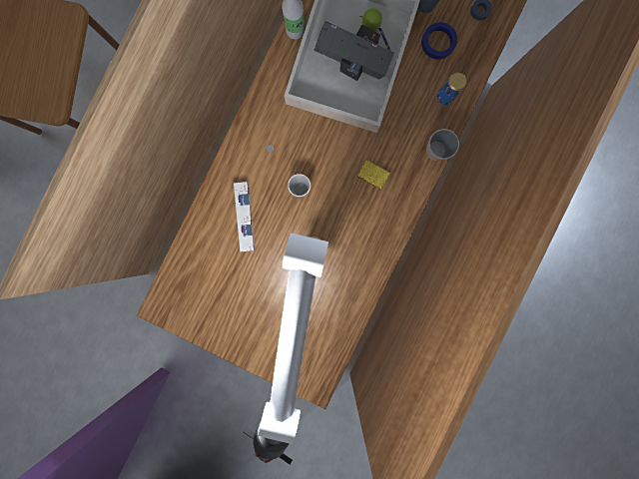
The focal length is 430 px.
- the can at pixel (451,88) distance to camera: 124 cm.
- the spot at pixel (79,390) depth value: 197 cm.
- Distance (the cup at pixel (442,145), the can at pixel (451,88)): 18 cm.
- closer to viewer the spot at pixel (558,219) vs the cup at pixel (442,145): The spot at pixel (558,219).
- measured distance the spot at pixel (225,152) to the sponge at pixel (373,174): 47 cm.
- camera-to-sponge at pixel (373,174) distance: 134 cm.
